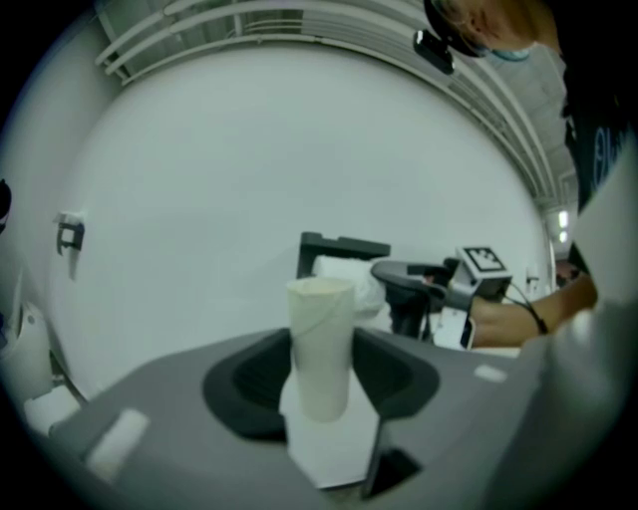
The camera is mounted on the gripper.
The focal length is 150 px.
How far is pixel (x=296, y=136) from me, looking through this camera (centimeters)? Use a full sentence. Seen from the camera, pixel (x=296, y=136) lies at a depth of 36.7 cm.
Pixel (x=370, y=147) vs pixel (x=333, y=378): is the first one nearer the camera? No
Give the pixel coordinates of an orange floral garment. I can't spot any orange floral garment.
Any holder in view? Yes
